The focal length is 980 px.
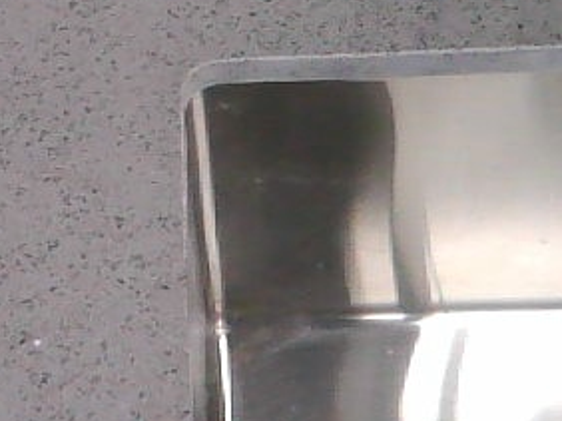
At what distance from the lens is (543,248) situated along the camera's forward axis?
0.533 meters

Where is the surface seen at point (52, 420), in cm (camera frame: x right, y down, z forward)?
(-7.5, 6.9, 31.5)

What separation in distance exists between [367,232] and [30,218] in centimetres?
20.2

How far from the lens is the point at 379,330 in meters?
0.558

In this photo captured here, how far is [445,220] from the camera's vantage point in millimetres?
507

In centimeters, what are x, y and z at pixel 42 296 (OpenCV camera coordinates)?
(-8.5, 3.1, 34.3)

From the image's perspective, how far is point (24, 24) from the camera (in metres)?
0.423

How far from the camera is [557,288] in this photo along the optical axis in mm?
563

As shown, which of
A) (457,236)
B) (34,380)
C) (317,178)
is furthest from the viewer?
(457,236)

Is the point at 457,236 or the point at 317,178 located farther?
the point at 457,236

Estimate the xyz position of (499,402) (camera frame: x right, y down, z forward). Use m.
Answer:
(0.114, 0.102, 0.540)

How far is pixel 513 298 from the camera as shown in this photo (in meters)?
0.565

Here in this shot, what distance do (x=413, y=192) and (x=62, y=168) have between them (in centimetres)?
18.6

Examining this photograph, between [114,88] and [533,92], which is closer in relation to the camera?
[114,88]

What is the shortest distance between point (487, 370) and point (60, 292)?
286mm

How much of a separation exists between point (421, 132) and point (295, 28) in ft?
0.252

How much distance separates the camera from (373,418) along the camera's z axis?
0.527 meters

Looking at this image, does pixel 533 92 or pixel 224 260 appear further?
pixel 224 260

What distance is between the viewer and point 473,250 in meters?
0.529

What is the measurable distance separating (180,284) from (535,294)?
0.278m

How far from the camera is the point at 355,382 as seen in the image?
0.539 metres

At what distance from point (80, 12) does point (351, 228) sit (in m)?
0.176

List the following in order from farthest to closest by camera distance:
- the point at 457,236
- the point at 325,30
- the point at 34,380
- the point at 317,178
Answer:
the point at 457,236 → the point at 317,178 → the point at 325,30 → the point at 34,380
